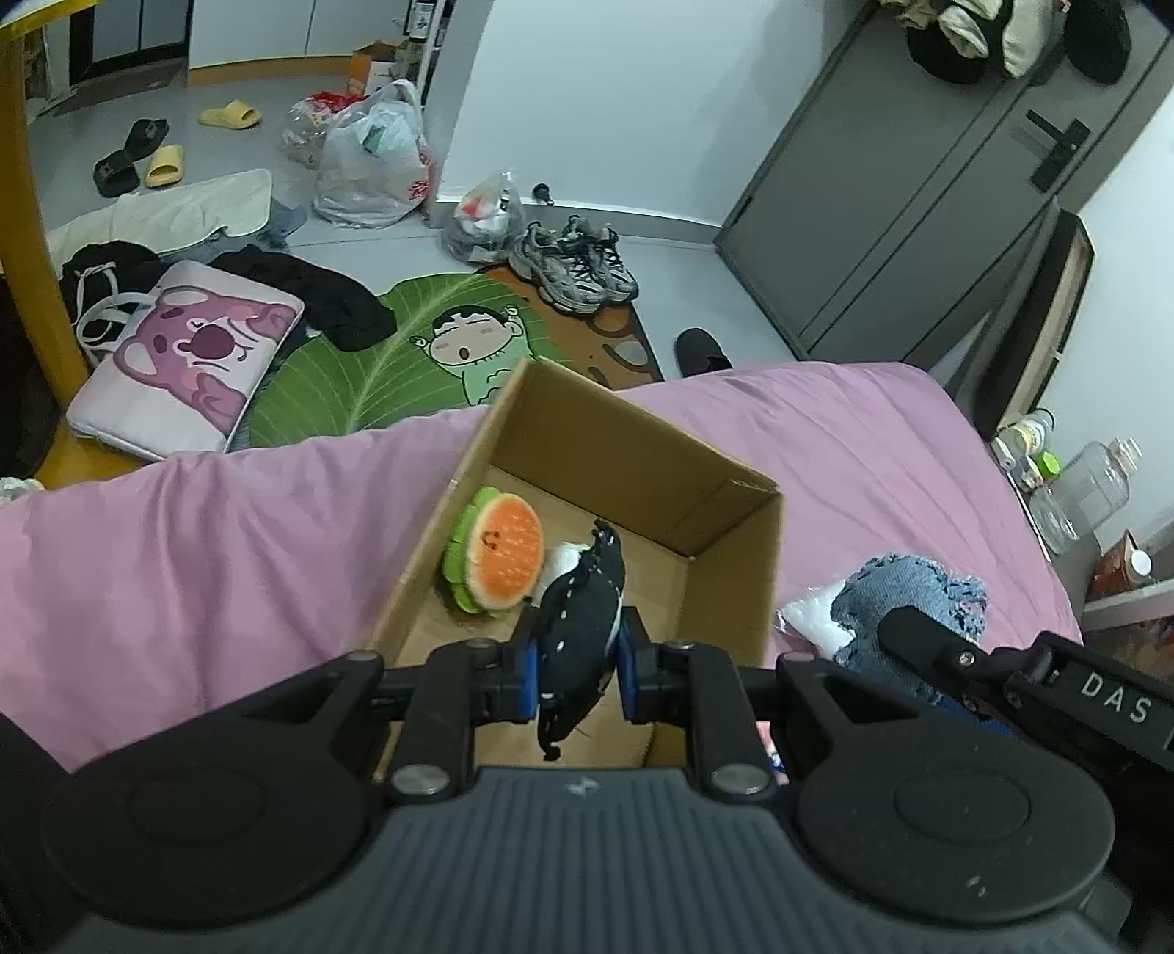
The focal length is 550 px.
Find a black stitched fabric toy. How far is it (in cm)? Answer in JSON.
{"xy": [582, 617], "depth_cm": 12.9}
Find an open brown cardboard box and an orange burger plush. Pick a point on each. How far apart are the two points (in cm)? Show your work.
Open brown cardboard box: at (734, 588), depth ≈ 27.3 cm
Orange burger plush: at (500, 555), depth ≈ 25.4 cm
Offset in the image plane ≈ 12.0 cm
Depth offset = 27.3 − 25.4 = 1.9 cm
Distance = √(offset in the image plane² + depth offset²) = √(12.0² + 1.9²) = 12.1 cm
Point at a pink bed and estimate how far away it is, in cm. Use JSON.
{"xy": [184, 536], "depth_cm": 23.0}
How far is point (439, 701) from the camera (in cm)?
8.0
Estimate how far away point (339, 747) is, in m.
0.069
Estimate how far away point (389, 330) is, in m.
0.922
